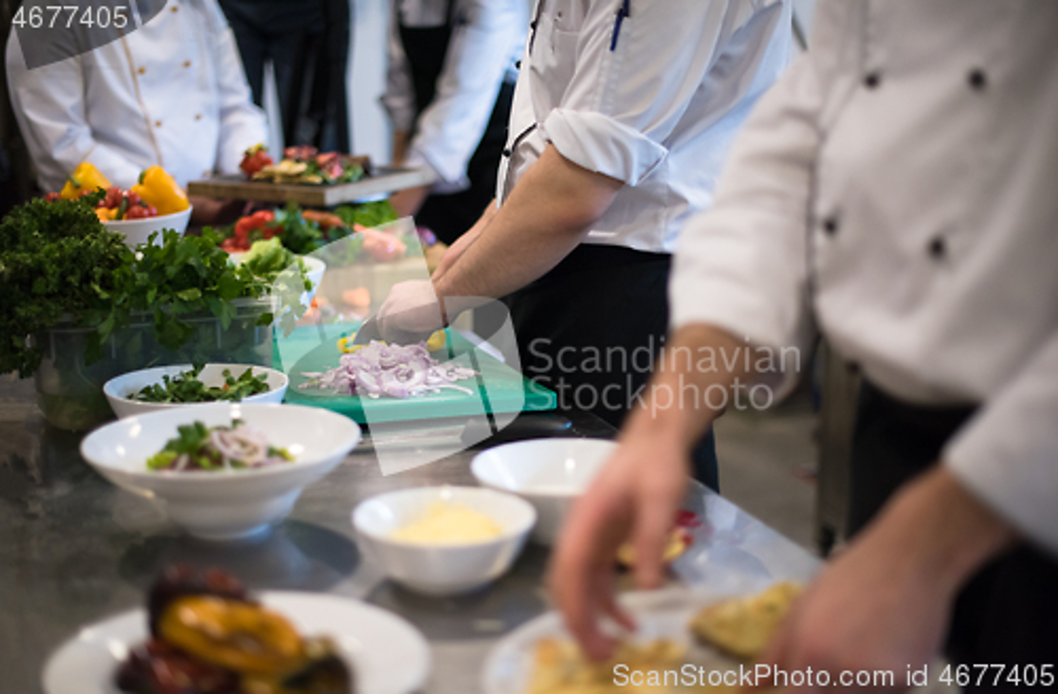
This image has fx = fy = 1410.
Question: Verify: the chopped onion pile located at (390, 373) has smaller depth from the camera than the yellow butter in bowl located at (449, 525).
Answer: no

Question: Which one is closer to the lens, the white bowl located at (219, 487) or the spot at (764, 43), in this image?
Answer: the white bowl located at (219, 487)

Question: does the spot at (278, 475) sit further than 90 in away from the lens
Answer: no

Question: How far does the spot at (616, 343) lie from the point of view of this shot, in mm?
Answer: 1729 mm

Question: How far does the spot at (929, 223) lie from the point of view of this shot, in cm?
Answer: 98.1 cm

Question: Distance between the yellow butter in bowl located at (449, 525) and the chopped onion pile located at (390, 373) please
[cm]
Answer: 46.0 cm

